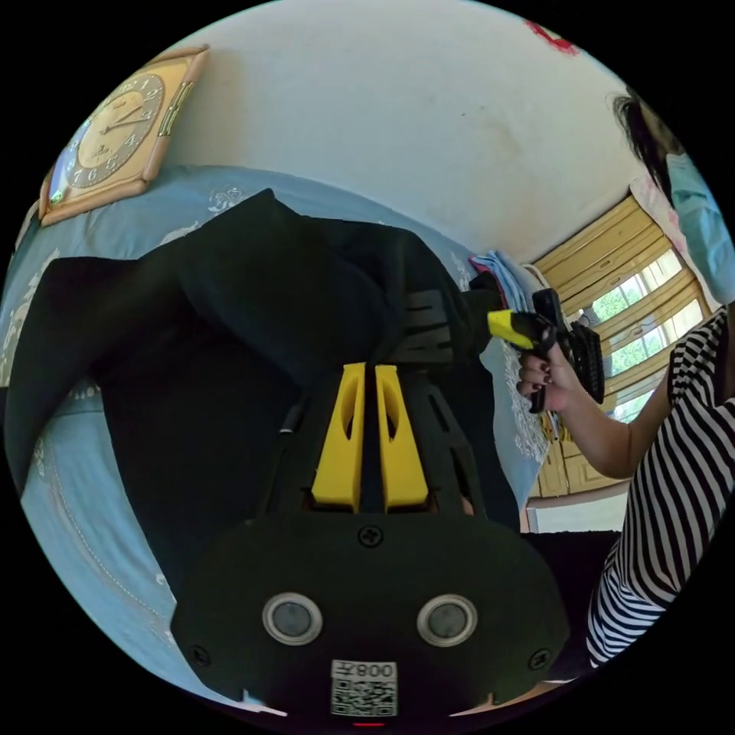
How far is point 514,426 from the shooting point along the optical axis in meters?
0.54

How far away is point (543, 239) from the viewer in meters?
1.01

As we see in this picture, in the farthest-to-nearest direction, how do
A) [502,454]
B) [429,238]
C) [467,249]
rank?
[467,249], [429,238], [502,454]

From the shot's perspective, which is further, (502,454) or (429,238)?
(429,238)

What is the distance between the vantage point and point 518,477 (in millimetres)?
468

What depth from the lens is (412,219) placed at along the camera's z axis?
0.68 metres

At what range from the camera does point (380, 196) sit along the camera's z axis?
0.56m

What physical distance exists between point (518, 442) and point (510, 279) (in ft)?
2.06

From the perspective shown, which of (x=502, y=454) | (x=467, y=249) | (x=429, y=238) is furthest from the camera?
(x=467, y=249)

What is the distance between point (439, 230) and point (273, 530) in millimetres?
1050

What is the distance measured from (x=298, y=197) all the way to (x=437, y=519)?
1.908ft

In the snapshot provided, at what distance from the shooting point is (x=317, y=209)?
39.0cm

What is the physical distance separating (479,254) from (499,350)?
738 millimetres

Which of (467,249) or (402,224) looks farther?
(467,249)

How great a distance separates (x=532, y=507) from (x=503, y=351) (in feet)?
6.34

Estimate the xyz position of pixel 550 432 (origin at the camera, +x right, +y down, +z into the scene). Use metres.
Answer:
(0.696, 0.222, 0.643)

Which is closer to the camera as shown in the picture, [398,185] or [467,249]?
[398,185]

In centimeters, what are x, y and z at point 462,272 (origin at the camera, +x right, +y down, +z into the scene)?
(34.7, -38.9, 71.6)

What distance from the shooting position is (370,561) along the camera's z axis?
41 mm

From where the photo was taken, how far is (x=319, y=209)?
394 mm

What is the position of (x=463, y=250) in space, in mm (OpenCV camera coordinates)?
(444, -596, 874)

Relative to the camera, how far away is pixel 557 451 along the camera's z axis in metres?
1.34

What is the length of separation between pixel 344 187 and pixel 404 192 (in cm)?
21.2
